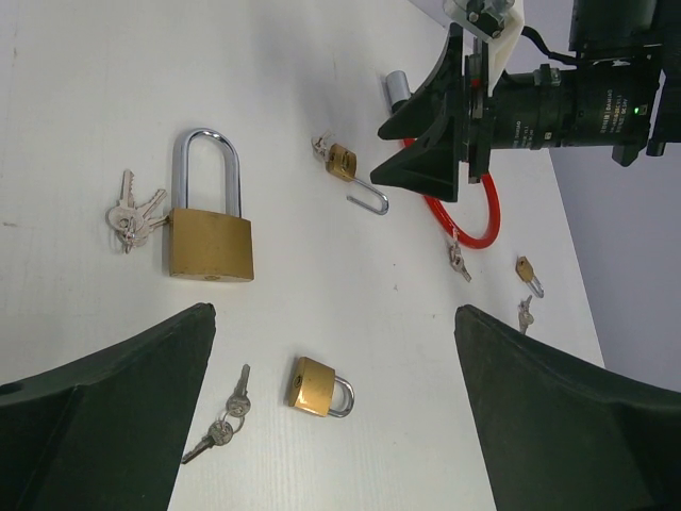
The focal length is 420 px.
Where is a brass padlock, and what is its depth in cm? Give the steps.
Pixel: (311, 394)
Edges: (315, 414), (330, 368)
Size in pixels = √((330 − 315)² + (414 − 368)²) = 48 px
True size ≈ 3.5 cm
Depth = focal length × true size ÷ size in pixels = 420 × 3.5 ÷ 48 = 30.6 cm
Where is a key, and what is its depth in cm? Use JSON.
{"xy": [218, 435], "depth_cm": 26.0}
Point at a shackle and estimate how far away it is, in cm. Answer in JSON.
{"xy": [232, 181], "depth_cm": 31.4}
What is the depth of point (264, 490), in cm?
27.2
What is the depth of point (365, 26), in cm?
50.2
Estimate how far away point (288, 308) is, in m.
0.322
